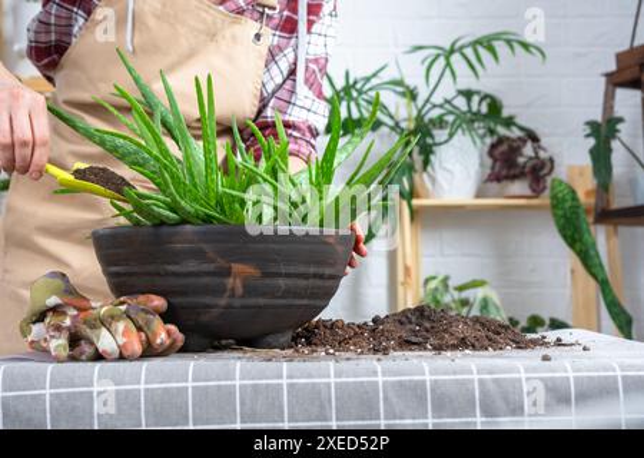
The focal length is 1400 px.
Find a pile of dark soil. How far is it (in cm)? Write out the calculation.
Pixel: (412, 335)
Edge pixels: (295, 335), (550, 344)
Size in pixels = √((550 − 295)² + (344 − 335)²) = 255 px
True size ≈ 32.1 cm
Depth = focal length × true size ÷ size in pixels = 1400 × 32.1 ÷ 255 = 176.2 cm
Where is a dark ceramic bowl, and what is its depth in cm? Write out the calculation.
Pixel: (226, 278)
Edge pixels: (100, 264), (335, 286)
Size in pixels = √((335 − 100)² + (286 − 264)²) = 236 px
True size ≈ 28.0 cm
Depth = focal length × true size ÷ size in pixels = 1400 × 28.0 ÷ 236 = 166.1 cm
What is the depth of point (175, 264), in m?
1.655
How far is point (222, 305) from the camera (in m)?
1.661
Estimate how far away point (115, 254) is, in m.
1.700
